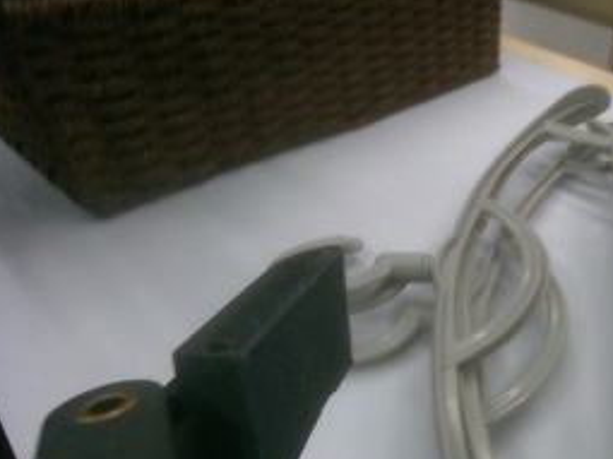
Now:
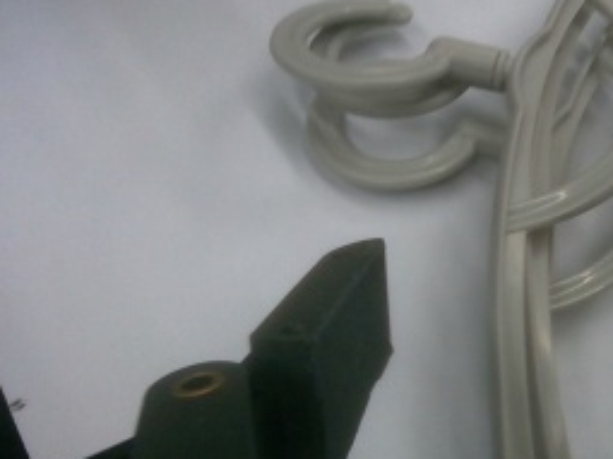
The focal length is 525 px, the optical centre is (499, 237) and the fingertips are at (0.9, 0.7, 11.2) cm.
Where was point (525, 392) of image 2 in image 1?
out of view
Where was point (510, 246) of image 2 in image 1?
[446, 378]
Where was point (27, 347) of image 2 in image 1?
out of view
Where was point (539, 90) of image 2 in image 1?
[454, 273]
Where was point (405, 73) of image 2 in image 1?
[361, 279]
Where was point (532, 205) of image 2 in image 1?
[459, 347]
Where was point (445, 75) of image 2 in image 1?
[389, 277]
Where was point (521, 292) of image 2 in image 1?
[457, 410]
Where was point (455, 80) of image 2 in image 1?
[396, 279]
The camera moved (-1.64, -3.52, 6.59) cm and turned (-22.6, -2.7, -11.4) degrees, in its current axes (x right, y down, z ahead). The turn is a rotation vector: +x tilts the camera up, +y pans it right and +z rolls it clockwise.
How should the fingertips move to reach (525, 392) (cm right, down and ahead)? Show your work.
Same point in image 1: out of view, so can't triangulate
Depth ≈ 14.4 cm
Right of the camera = (x - centre x) * depth / focal length = (525 - 499) * 14.4 / 525 = 0.7 cm
Down from the camera = (y - centre y) * depth / focal length = (392 - 237) * 14.4 / 525 = 4.3 cm
From the fingertips = (right, down, depth) - fingertips = (0.7, 4.3, 14.4) - (0.9, 0.7, 11.2) = (-0.2, 3.6, 3.2) cm
If I closed now, would that point be between the fingertips? no
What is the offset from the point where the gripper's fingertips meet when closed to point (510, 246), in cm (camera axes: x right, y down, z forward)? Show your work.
Same point in image 1: (446, 378)
Lens distortion: small
With the camera's turn undone = (446, 378) rotated by (22.6, 2.7, 11.4) degrees = (466, 158)
Shift in y = 158 - 246 = -88 px
Pixels from centre = 158 - 237 = -79 px
Depth = (focal length * move down - pixels from centre * move ahead) / shift = (525 * (-3.52) - (-79) * 6.59) / (-88) = (-1848 - (-520.61)) / (-88) = -1327.39 / (-88) = 15.1 cm
Right of the camera = (x - centre x) * depth / focal length = (510 - 499) * 15.1 / 525 = 0.3 cm
Down from the camera = (y - centre y) * depth / focal length = (246 - 237) * 15.1 / 525 = 0.3 cm
From the fingertips = (right, down, depth) - fingertips = (0.3, 0.3, 15.1) - (0.9, 0.7, 11.2) = (-0.6, -0.4, 3.9) cm
If I closed now, would that point be between the fingertips? no
